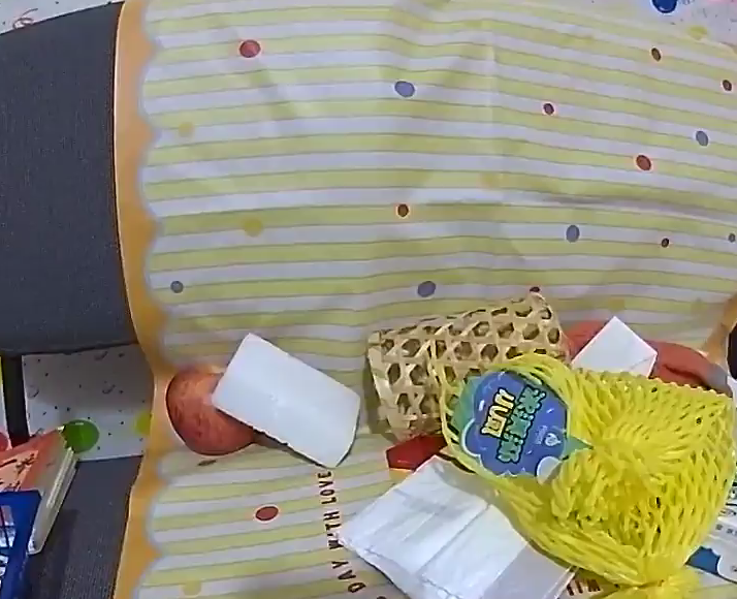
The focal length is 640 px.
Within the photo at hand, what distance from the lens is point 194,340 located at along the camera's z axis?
1.621 ft

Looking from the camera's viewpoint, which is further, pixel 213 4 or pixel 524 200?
pixel 524 200

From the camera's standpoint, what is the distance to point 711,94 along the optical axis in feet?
1.75

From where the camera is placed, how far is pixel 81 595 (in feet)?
1.08

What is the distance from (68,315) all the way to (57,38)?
8.93 inches

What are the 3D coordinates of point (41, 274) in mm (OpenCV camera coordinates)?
(-250, -32, 451)

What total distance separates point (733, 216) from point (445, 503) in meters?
0.41

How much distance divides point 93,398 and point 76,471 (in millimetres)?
205

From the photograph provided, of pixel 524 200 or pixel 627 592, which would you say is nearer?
pixel 627 592

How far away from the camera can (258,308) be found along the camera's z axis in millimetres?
488

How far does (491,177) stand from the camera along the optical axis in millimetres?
494

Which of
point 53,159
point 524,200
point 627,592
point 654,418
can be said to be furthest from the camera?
point 524,200

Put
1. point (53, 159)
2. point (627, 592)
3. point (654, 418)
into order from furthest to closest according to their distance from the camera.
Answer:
1. point (53, 159)
2. point (654, 418)
3. point (627, 592)

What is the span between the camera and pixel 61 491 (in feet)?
1.36

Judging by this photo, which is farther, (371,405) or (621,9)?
(621,9)

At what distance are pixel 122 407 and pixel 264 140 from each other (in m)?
0.36

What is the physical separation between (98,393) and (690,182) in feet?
2.07

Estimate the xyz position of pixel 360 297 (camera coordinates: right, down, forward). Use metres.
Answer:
(-0.006, -0.001, 0.494)

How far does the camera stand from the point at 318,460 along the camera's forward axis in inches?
17.25

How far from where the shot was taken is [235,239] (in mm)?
469

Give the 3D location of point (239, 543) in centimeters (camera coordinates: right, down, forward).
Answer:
(-8.2, 15.0, 37.2)

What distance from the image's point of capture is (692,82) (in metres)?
0.53

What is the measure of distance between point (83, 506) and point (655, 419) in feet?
1.26
